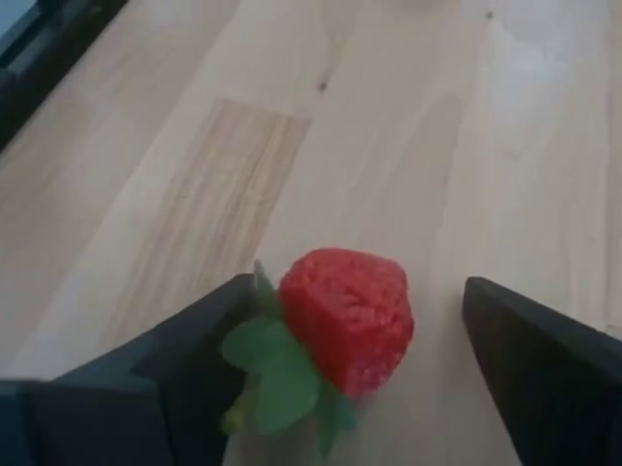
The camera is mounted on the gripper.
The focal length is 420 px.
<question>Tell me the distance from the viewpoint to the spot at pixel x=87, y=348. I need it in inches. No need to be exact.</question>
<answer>Approx. 4 in</answer>
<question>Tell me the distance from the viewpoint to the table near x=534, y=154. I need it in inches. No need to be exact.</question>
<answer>Approx. 5 in</answer>
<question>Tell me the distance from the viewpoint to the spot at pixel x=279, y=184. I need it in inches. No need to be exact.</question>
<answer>Approx. 5 in</answer>
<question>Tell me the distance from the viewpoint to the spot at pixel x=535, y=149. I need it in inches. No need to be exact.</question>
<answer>Approx. 5 in</answer>
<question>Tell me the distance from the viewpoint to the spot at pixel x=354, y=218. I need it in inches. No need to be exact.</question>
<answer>Approx. 4 in</answer>
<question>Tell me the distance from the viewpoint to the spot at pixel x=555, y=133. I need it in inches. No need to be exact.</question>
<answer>Approx. 5 in</answer>
